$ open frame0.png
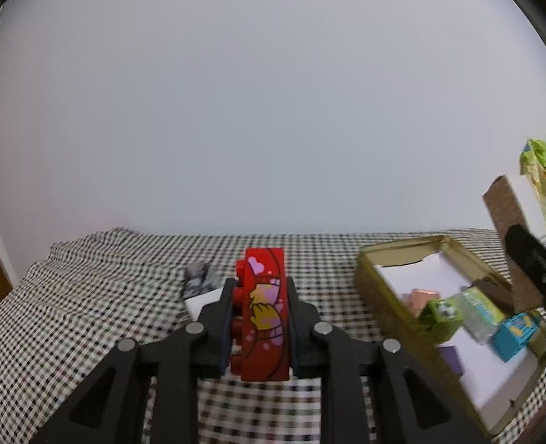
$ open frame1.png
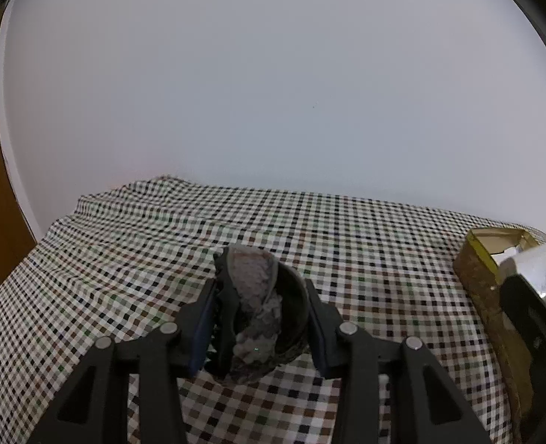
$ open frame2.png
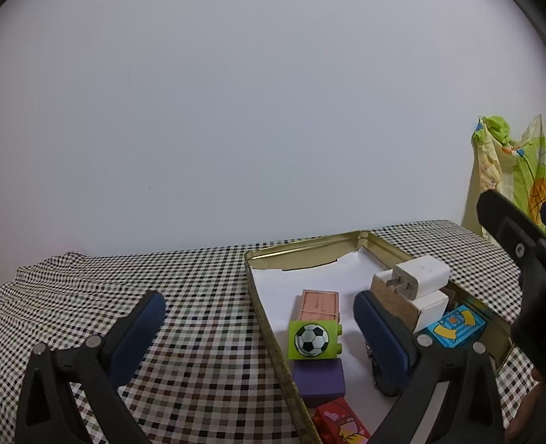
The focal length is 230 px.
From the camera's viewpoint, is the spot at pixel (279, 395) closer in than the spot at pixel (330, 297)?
Yes
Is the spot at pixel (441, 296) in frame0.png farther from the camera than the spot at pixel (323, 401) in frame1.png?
Yes
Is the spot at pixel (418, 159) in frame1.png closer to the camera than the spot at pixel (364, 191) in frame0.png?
Yes
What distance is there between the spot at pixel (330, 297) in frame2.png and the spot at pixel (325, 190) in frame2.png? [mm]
248 mm
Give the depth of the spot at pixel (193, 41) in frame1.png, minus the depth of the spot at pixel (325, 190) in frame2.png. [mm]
-163 mm
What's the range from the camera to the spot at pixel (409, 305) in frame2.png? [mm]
148 mm
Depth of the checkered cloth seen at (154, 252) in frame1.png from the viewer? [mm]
230 mm
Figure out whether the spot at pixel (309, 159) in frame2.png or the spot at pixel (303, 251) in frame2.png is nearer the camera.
The spot at pixel (303, 251) in frame2.png
